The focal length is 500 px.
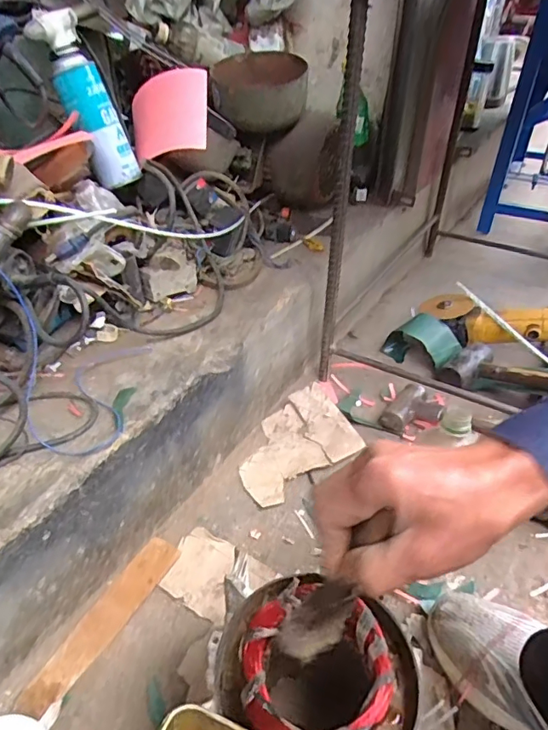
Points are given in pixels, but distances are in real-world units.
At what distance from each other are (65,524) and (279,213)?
2.432ft

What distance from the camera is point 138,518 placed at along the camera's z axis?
59.1cm

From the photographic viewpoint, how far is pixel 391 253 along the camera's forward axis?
1.170 m

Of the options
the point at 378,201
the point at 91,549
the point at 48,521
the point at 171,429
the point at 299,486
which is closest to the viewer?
the point at 48,521

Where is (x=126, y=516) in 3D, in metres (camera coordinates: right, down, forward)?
(-0.170, 0.173, 0.576)

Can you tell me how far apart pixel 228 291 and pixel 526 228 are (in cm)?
108.1

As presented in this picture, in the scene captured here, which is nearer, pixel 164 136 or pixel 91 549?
pixel 91 549

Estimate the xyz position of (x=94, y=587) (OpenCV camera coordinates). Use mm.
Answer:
(-203, 252, 568)

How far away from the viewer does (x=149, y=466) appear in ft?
1.951

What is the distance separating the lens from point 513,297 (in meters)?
1.162

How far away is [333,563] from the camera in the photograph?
309 mm

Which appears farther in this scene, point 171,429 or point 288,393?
point 288,393

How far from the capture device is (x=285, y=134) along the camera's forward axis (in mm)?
962

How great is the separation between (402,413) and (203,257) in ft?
1.324

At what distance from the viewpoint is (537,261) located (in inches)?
46.85

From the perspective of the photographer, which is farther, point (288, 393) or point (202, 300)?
point (288, 393)

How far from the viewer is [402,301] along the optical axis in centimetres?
110.8

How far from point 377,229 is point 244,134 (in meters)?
0.350

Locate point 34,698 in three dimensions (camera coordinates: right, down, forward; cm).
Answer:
(-23.7, 33.0, 49.6)

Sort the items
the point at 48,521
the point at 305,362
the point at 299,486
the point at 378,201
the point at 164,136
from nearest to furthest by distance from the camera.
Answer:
1. the point at 48,521
2. the point at 299,486
3. the point at 164,136
4. the point at 305,362
5. the point at 378,201

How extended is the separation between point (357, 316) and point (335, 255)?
323 millimetres

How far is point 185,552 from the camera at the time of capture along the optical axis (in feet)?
2.057

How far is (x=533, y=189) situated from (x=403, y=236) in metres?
0.560
